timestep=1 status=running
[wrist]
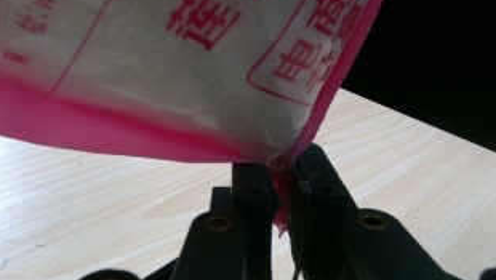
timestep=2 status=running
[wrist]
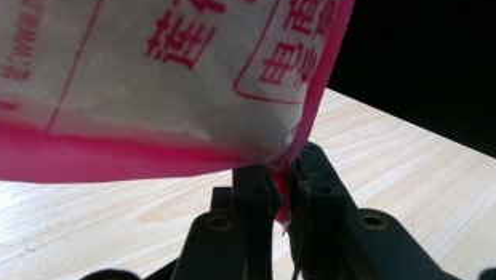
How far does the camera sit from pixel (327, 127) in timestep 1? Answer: approx. 300 millimetres
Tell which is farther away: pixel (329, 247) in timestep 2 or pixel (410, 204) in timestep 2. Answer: pixel (410, 204) in timestep 2
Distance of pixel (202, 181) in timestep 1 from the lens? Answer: approx. 220 millimetres
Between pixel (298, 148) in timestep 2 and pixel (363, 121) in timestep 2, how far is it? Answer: approx. 250 millimetres
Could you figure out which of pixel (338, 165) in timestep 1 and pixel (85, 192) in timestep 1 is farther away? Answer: pixel (338, 165) in timestep 1
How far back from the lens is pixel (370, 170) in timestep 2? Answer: approx. 252 millimetres
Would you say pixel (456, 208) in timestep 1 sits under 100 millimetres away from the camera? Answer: no
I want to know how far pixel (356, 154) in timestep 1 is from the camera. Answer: approx. 266 millimetres
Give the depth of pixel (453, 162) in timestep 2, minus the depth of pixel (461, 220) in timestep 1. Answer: 64 millimetres
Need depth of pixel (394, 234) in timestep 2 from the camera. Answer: approx. 67 millimetres
